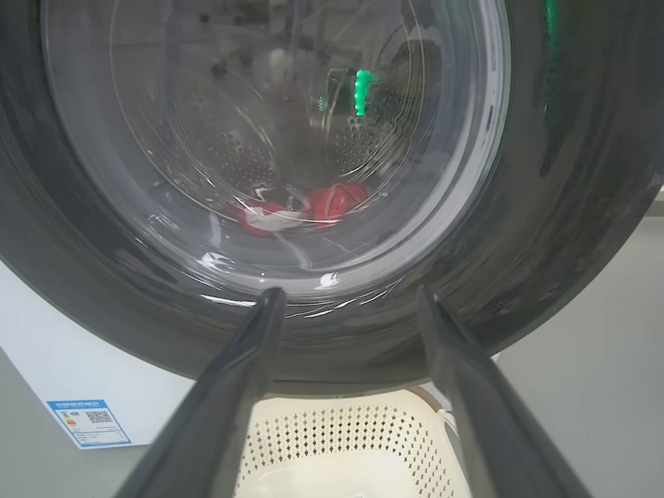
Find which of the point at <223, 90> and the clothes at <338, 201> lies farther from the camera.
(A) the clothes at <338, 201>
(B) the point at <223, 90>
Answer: A
